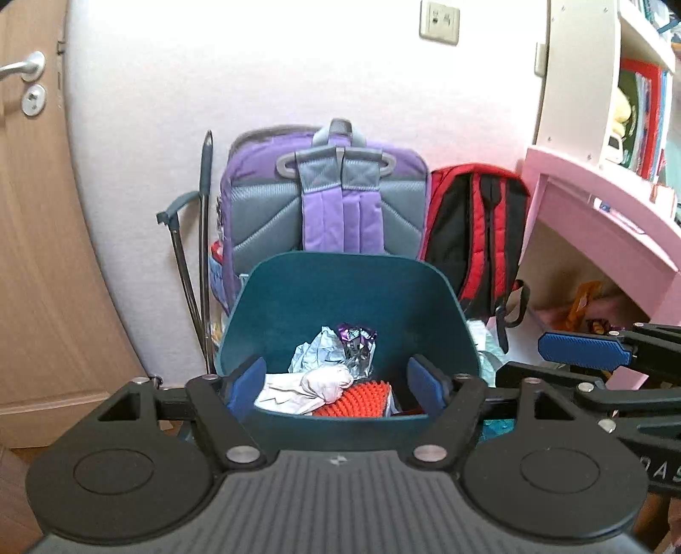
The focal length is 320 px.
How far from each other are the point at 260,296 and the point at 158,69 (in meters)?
0.460

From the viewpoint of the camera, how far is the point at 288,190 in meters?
0.388

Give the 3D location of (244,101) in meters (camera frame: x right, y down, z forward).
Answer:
(-0.164, -0.324, 0.485)

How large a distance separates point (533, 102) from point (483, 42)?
0.193 m

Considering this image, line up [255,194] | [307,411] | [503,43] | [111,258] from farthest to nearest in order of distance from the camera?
[111,258] > [503,43] > [255,194] > [307,411]

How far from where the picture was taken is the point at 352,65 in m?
0.477

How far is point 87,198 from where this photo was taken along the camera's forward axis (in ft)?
1.643

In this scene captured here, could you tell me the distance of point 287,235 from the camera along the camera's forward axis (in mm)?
418

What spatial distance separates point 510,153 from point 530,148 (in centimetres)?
5.4

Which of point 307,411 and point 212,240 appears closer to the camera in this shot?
point 307,411

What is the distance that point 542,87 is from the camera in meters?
0.522

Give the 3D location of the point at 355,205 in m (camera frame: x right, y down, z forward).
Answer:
(0.025, -0.101, 0.407)

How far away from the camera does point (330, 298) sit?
422 millimetres

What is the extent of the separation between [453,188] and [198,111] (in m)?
0.501

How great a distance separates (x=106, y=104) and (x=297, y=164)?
432 millimetres

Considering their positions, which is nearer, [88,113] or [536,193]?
[88,113]

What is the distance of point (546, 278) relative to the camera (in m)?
0.872

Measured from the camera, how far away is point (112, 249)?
58.2cm

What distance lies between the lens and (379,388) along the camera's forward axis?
35.0 cm

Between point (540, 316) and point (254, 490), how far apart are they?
108.7 cm

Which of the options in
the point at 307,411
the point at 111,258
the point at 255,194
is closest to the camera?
the point at 307,411

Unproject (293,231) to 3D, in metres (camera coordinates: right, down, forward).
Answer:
(-0.056, -0.069, 0.416)

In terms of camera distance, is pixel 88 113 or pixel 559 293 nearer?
pixel 88 113
